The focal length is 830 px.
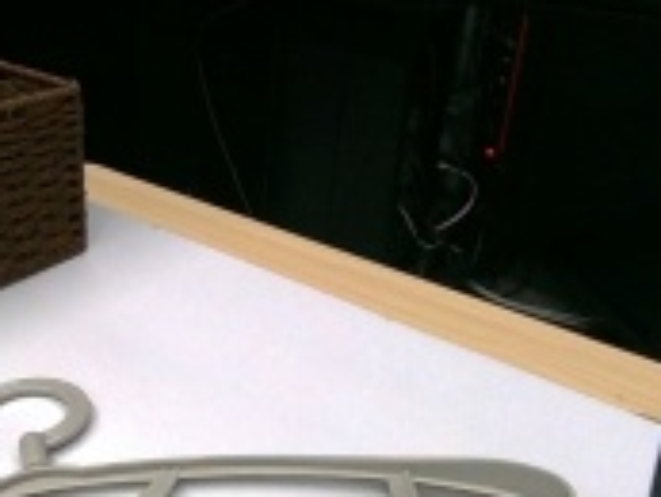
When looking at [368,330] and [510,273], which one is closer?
[368,330]

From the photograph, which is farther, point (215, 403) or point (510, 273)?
point (510, 273)

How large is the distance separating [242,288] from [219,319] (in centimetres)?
4.3

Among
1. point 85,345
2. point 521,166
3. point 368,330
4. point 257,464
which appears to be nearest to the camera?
point 257,464

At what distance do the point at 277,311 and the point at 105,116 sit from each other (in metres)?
0.93

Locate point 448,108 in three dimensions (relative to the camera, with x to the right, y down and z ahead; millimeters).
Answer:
(237, -291, 1857)

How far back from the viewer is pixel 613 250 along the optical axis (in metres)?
1.64

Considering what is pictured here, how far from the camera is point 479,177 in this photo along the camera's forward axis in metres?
1.93

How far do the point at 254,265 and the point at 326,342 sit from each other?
102 millimetres

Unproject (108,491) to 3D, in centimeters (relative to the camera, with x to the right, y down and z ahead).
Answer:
(-9.9, 10.9, 35.6)

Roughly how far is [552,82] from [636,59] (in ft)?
0.52

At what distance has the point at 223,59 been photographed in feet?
5.26

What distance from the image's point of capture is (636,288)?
1.63 m

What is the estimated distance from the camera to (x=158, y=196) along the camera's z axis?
2.333 feet

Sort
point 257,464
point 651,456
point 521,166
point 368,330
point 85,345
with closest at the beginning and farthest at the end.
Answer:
point 257,464
point 651,456
point 85,345
point 368,330
point 521,166

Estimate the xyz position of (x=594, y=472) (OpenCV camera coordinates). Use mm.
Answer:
(119, 104, 407)

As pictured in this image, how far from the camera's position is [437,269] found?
1.91 metres

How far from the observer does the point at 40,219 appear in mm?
519

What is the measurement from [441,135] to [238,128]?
449 millimetres

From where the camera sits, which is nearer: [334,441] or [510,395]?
[334,441]

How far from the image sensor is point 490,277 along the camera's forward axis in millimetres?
2031

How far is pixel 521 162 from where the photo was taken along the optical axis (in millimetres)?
1870

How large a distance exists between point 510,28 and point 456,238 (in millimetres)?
454
